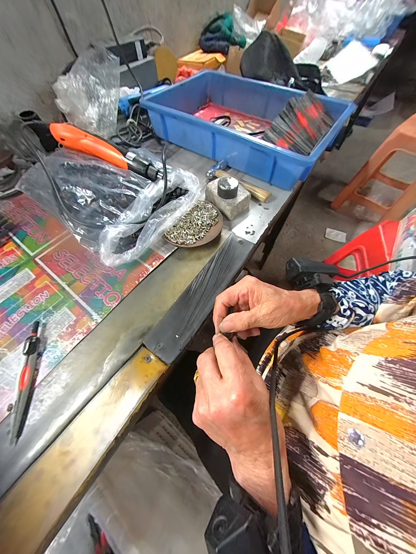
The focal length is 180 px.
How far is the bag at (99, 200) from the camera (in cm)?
34.0
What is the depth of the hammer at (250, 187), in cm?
39.8
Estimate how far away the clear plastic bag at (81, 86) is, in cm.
40.9
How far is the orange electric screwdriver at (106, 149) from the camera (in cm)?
34.0
